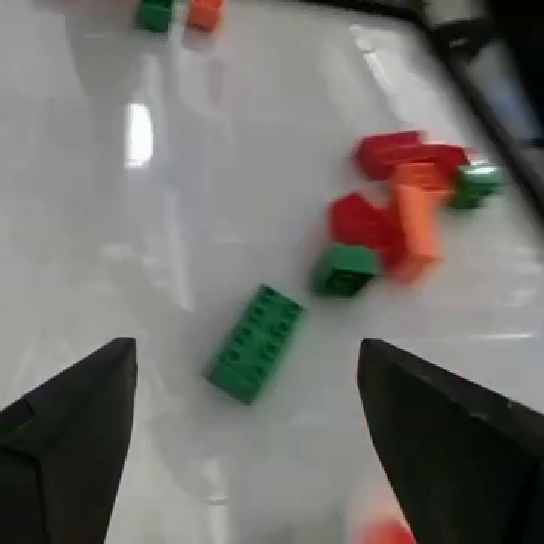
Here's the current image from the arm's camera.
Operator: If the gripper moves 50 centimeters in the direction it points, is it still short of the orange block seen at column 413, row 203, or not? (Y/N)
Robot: N.
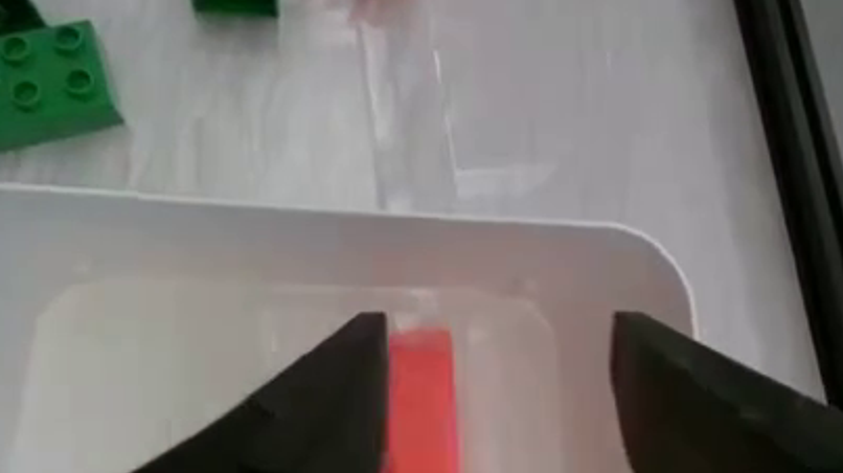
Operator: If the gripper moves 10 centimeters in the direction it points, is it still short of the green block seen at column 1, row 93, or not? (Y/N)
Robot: Y.
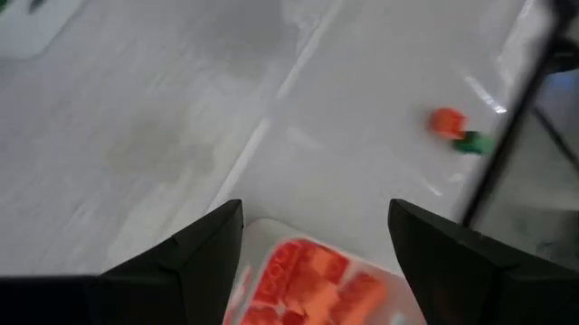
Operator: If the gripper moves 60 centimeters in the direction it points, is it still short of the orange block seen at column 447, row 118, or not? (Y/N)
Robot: N.
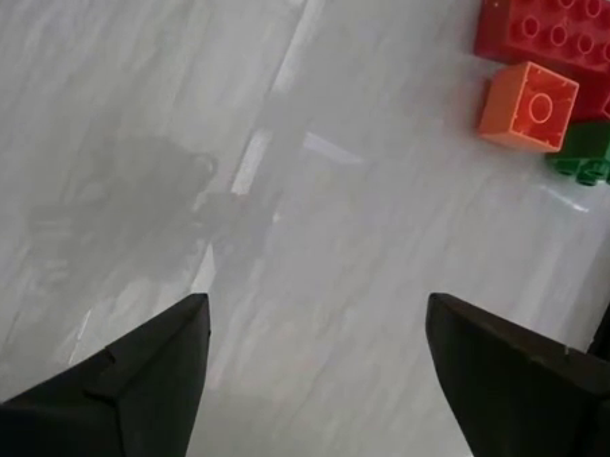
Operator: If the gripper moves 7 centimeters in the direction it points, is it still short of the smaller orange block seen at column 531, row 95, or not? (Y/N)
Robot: Y.
